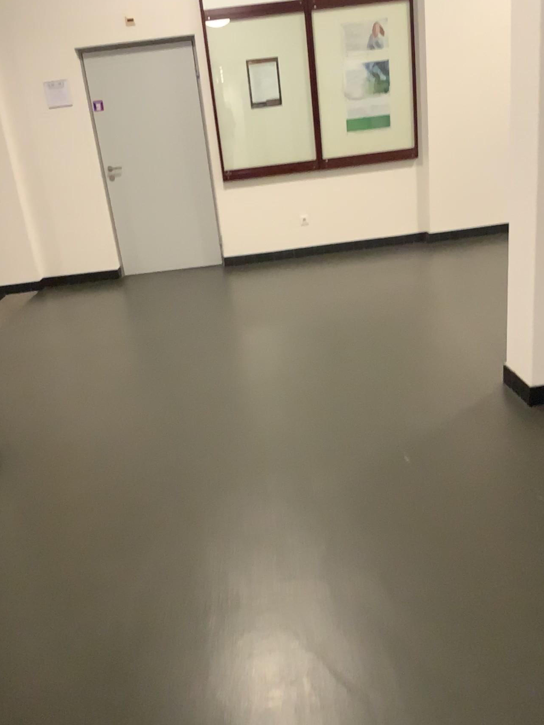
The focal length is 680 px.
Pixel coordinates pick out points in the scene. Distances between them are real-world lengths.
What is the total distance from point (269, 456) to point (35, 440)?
3.89 feet

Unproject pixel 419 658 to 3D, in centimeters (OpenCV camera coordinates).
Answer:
(38, 77, 177)

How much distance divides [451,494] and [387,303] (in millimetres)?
2502

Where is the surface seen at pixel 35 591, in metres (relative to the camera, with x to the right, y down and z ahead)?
(-0.76, 0.74, 2.21)

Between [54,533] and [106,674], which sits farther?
[54,533]

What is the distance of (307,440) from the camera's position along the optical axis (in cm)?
300

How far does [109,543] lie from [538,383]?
191 cm

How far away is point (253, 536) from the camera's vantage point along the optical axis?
2363 mm

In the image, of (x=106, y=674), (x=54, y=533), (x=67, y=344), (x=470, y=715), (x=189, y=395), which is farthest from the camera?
(x=67, y=344)

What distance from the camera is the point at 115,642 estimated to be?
6.37 ft

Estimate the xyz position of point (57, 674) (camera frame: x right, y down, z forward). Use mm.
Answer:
(-578, 843, 1851)

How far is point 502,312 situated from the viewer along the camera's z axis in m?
4.36

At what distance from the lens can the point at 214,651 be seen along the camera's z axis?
1.86 metres

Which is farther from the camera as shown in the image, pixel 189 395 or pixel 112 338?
pixel 112 338

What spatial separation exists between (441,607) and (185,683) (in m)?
0.74

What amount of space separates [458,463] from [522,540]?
1.76 ft

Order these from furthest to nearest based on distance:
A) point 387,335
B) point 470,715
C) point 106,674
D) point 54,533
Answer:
point 387,335, point 54,533, point 106,674, point 470,715

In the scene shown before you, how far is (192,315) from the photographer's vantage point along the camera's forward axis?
4.98 meters

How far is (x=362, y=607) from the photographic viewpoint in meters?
1.98

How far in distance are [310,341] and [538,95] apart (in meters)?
1.98

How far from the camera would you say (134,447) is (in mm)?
3117

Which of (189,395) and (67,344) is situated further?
(67,344)

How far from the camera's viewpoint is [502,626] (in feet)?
6.04
